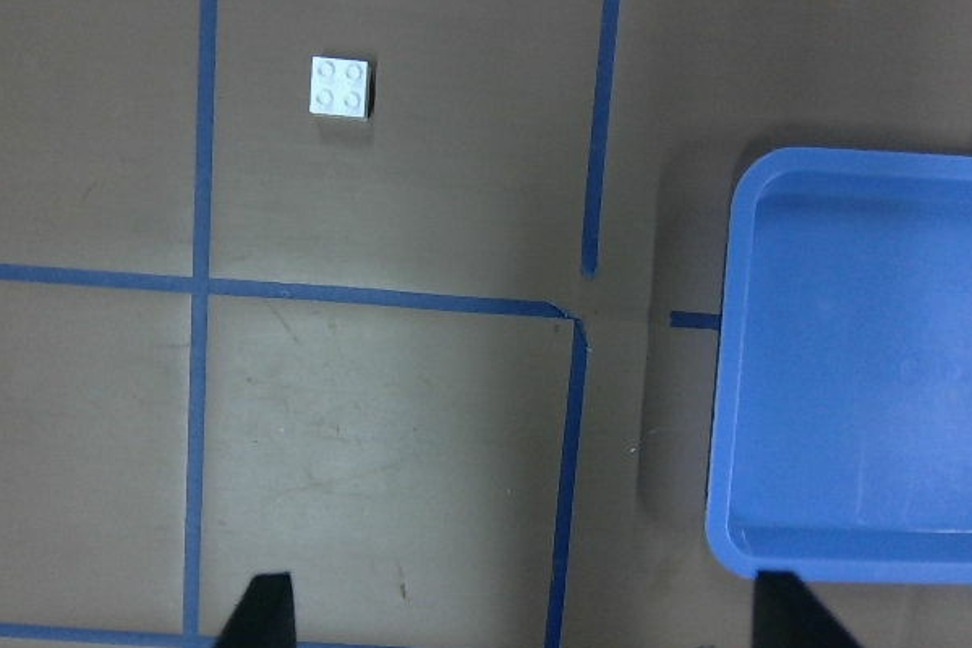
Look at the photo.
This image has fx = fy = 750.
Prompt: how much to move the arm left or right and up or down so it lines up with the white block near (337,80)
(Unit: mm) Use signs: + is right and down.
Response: -92, -160

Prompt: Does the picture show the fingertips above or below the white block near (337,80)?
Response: below

